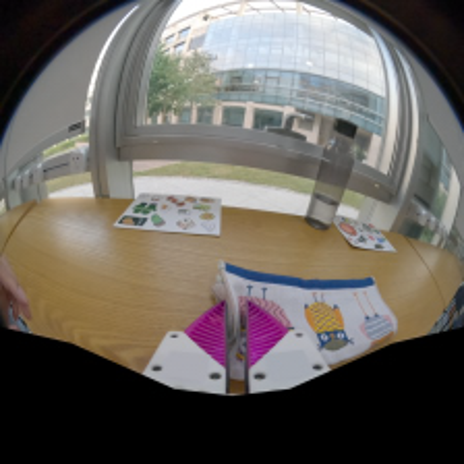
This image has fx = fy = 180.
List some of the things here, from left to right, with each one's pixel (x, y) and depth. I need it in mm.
- white sticker sheet: [160, 212]; 355 mm
- clear water bottle: [334, 170]; 306 mm
- white sticker sheet: [367, 237]; 384 mm

